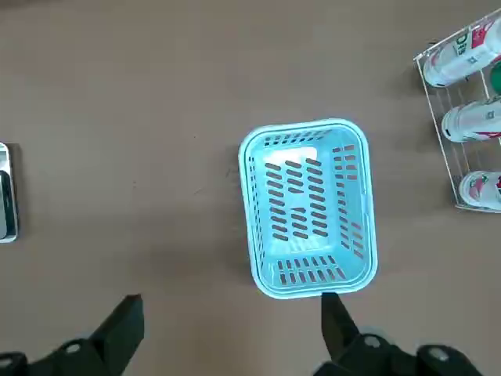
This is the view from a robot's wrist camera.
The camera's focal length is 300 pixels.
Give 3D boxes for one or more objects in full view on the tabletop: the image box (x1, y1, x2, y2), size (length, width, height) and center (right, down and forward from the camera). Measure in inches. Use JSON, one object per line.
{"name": "light blue plastic basket", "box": [239, 119, 377, 298], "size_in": [10.5, 7.7, 6.2], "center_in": [3.6, 1.2, 21.5]}

